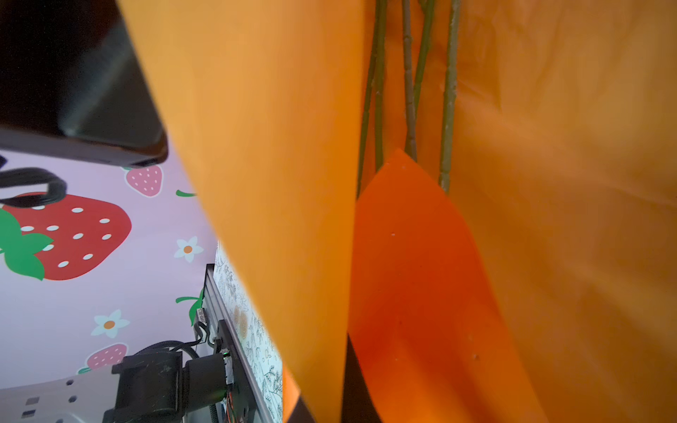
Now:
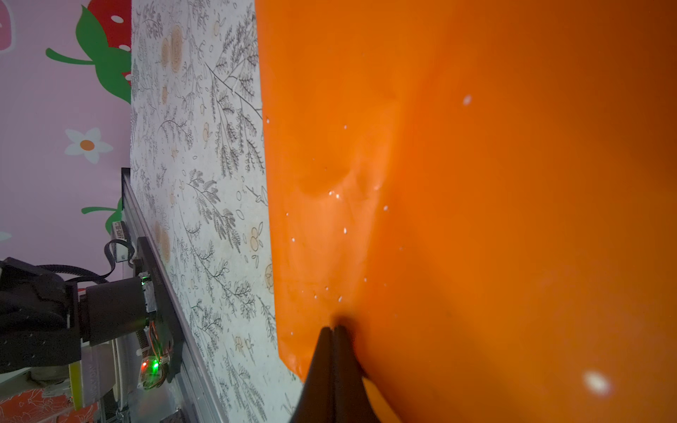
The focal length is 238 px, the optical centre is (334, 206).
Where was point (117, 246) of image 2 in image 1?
[200, 329]
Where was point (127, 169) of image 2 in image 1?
[211, 265]
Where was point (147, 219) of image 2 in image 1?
[226, 304]
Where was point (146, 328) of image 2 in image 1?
[224, 400]
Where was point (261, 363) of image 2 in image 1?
hidden
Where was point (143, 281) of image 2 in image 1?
[224, 356]
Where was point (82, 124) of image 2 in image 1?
[187, 235]
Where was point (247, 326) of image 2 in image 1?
hidden
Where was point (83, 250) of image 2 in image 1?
[171, 334]
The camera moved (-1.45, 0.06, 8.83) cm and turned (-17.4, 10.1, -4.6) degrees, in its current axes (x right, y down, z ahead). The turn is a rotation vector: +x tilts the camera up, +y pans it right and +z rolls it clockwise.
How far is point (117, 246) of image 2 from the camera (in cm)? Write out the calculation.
Same point in image 1: (200, 329)
Lens distortion: small, but non-square pixels can throw off triangulation
Depth ≈ 42.4 cm
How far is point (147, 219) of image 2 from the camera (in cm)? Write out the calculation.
Same point in image 1: (226, 304)
Lens distortion: small
Without the rotation = (226, 304) rotated by (17.4, -10.1, 4.6) degrees = (176, 222)
Disparity in x = 176 - 147 = 29 px
Pixels from centre = 176 - 334 = -158 px
Depth = (focal length × move right - pixels from centre × move ahead) / disparity = (238 × (-1.45) - (-158) × 8.83) / 29 = (-345.1 - (-1395.14)) / 29 = 1050.04 / 29 = 36.2 cm
